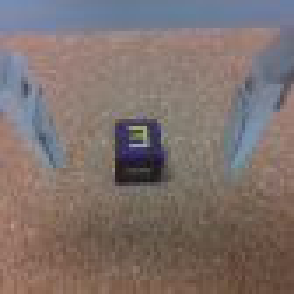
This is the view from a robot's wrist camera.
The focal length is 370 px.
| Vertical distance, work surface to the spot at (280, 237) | 0.0in |
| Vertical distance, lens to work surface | 9.3in |
